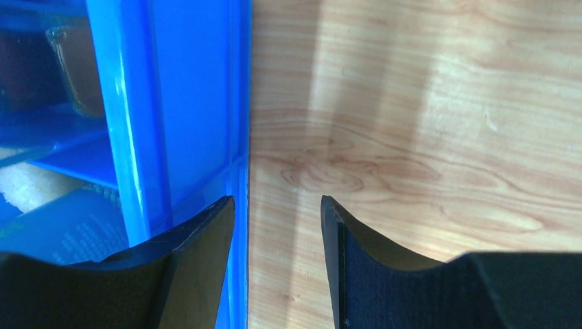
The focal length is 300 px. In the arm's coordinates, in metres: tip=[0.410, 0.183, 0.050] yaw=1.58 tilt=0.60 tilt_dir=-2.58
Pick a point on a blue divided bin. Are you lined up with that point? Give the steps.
Blue divided bin: at (160, 150)
Going straight down, the gripper lands at: (293, 181)
Offset right in the picture ≈ -0.024 m
Offset up in the picture ≈ 0.039 m
Picture right, in the arm's axes = (cos(yaw), sin(yaw)) = (cos(1.58), sin(1.58)) = (-0.009, 1.000)
Picture up, in the arm's axes = (-sin(yaw), cos(yaw)) = (-1.000, -0.009)
Move = offset right · picture right + offset up · picture up = -0.024 · (-0.009, 1.000) + 0.039 · (-1.000, -0.009) = (-0.039, -0.024) m
New position = tip + move = (0.410, 0.183) + (-0.039, -0.024) = (0.371, 0.159) m
Length of the move = √((-0.039)² + (-0.024)²) = 0.046 m
Lined up (within 0.02 m)? 0.046 ≥ 0.02, so no
